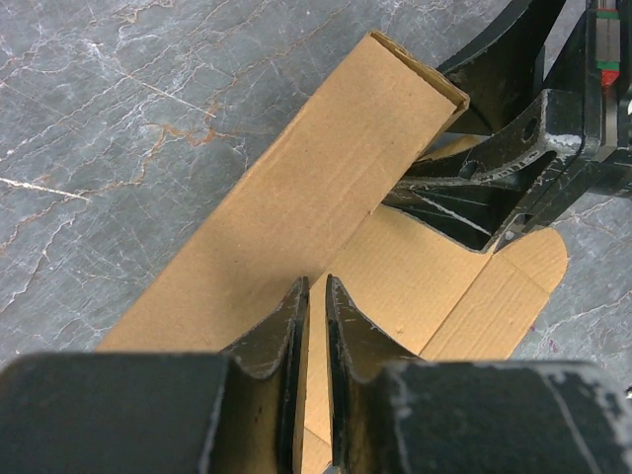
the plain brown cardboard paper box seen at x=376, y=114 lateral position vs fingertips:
Right by 2.5 centimeters
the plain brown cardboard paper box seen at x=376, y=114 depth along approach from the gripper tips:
6.1 centimeters
